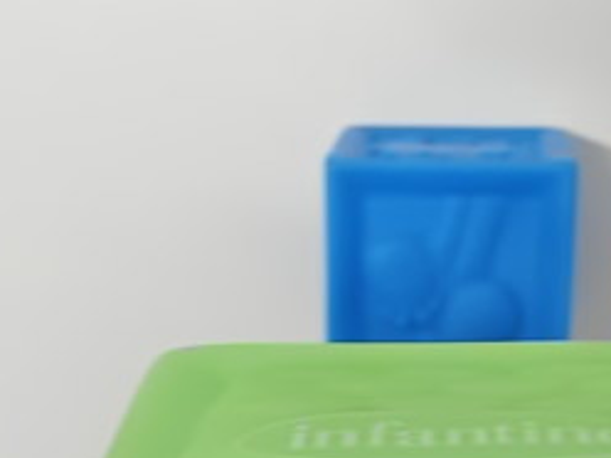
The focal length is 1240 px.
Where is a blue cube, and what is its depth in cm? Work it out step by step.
Location: (449, 217)
Endpoints: (328, 233), (572, 233)
Span in the image = 572 − 328 = 244 px
Real span ≈ 5.2 cm
Depth = focal length × real span ÷ span in the image = 1240 × 5.2 ÷ 244 = 26.4 cm
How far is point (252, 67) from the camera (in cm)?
30.1
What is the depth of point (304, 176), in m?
0.31
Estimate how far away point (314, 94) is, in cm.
30.3
